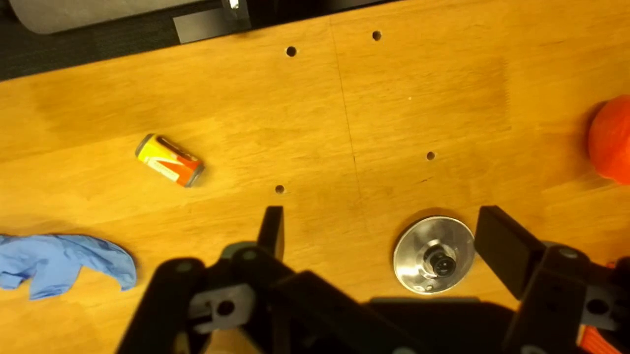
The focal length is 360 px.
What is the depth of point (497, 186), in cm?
39.4
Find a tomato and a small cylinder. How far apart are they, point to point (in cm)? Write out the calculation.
Tomato: at (612, 139), depth ≈ 34.8 cm
Small cylinder: at (170, 159), depth ≈ 31.9 cm
Difference across the image ≈ 41.4 cm
Depth difference = 34.8 − 31.9 = 2.9 cm
Distance = √(difference across the image² + depth difference²) = √(41.4² + 2.9²) = 41.5 cm
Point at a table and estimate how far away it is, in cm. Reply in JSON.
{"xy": [236, 108], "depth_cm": 34.2}
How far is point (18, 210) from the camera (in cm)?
34.4
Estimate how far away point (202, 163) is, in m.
0.34
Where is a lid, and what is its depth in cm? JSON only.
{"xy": [434, 255], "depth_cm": 39.7}
